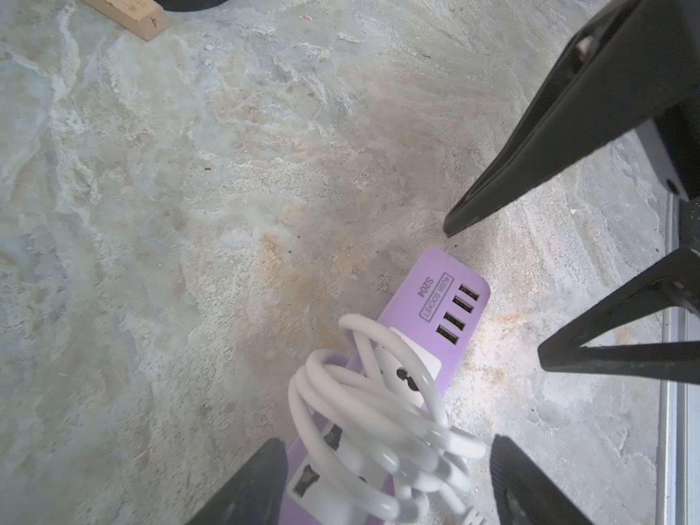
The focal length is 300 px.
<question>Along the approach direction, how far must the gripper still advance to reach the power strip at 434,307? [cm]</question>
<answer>Roughly 6.7 cm</answer>
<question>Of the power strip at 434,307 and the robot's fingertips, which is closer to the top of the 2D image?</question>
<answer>The power strip at 434,307</answer>
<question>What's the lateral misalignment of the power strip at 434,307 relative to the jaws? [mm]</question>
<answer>22 mm right</answer>
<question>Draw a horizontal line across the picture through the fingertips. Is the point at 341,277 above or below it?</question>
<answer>Above</answer>
